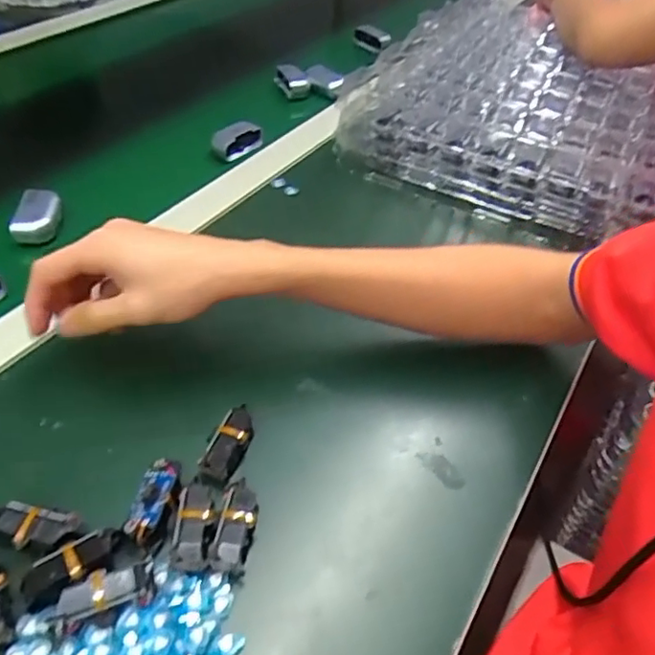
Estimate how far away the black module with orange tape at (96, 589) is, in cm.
30.8
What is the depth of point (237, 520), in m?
0.335
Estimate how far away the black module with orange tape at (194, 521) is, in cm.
34.3
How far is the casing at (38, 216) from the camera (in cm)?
51.5
